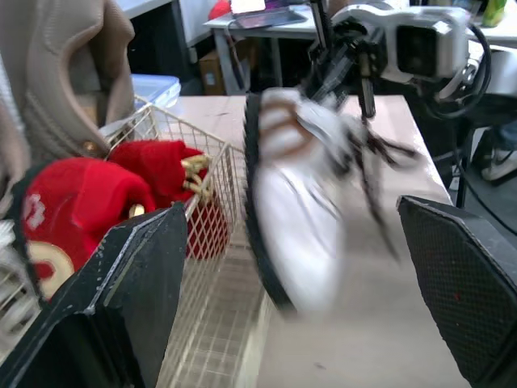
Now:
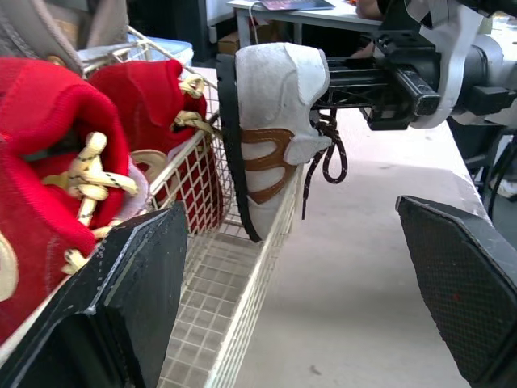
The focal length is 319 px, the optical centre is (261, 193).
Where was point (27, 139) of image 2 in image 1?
[96, 223]
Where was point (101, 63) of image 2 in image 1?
[118, 133]
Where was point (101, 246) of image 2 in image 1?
on the gripper
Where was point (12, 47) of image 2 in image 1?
[55, 138]
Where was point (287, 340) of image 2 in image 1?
[297, 343]
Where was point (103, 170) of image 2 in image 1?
hidden
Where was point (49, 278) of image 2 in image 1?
hidden
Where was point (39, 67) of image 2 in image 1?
[94, 167]
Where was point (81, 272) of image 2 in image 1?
on the gripper
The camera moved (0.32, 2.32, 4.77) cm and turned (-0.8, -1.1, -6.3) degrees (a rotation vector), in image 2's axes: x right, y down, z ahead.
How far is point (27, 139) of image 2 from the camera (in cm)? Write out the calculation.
In image 1: (96, 223)
Lens distortion: small
Without the rotation = (96, 223) rotated by (0.8, 1.1, 6.3) degrees = (102, 201)
Shift in x = 102 - 27 = 75 px
Pixels from centre = 102 - 261 = -159 px
Depth = (focal length * move right - pixels from centre * move ahead) / shift = (319 * 0.32 - (-159) * 4.77) / 75 = (102.08 - (-758.43)) / 75 = 860.51 / 75 = 11.5 cm
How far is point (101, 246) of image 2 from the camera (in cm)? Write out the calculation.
In image 1: it moves with the camera, so can't triangulate
Estimated depth ≈ 6.9 cm
